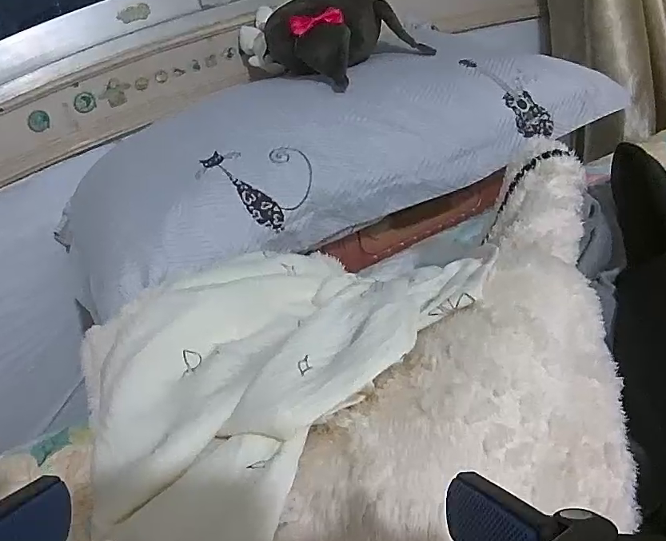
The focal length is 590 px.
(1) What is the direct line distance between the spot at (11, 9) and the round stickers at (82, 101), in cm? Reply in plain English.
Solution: Measured in 3D, the distance from the spot at (11, 9) to the round stickers at (82, 101) is 20.9 centimetres.
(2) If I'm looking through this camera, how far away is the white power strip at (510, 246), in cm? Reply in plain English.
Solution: This photo doesn't show any white power strip.
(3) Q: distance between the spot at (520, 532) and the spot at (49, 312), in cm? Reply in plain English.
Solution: The real-world distance between the spot at (520, 532) and the spot at (49, 312) is approximately 91.1 centimetres.
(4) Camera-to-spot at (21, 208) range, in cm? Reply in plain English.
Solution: In camera coordinates, the spot at (21, 208) has a depth of 80.8 centimetres.
